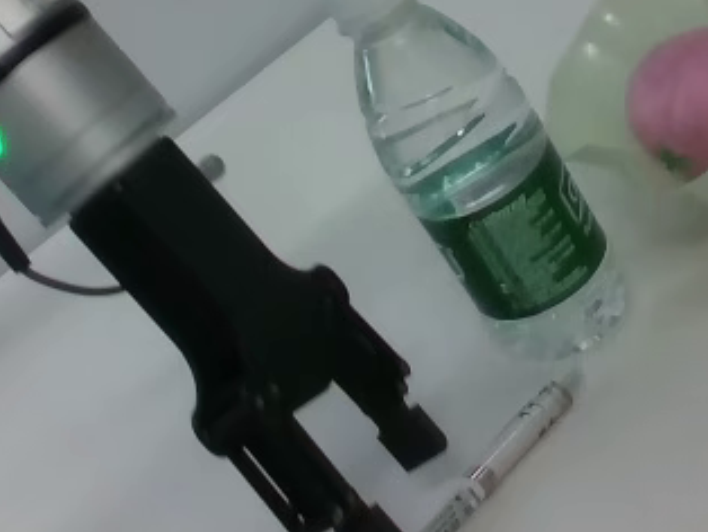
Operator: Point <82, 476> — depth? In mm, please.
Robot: 676 mm
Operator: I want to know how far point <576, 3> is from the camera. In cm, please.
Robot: 78.1 cm
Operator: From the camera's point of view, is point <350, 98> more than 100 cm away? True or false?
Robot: false
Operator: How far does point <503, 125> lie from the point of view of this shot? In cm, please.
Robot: 49.8 cm
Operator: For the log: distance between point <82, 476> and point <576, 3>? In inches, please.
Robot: 14.9 in
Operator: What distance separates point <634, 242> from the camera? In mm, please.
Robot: 582 mm
